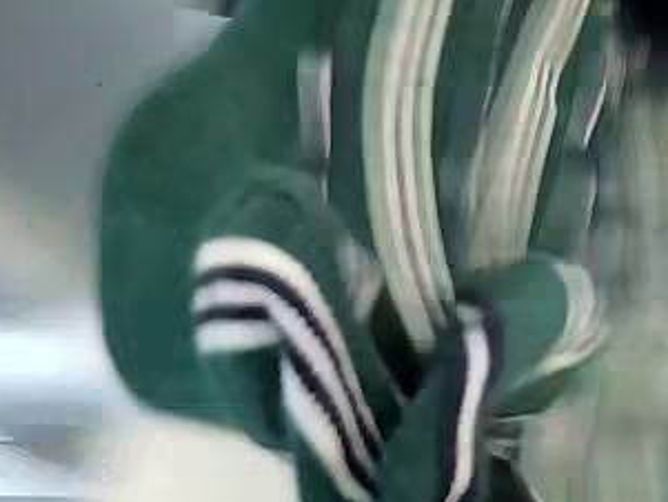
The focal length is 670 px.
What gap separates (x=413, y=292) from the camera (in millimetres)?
78

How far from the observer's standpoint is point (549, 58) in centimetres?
11.8

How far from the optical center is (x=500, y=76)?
10.9 cm

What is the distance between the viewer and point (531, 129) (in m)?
0.11

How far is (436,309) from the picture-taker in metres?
0.08

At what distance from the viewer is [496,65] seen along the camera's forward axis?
108 millimetres

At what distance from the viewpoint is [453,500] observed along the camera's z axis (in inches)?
2.41

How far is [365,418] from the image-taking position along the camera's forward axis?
0.07m

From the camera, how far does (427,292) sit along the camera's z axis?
0.08 m
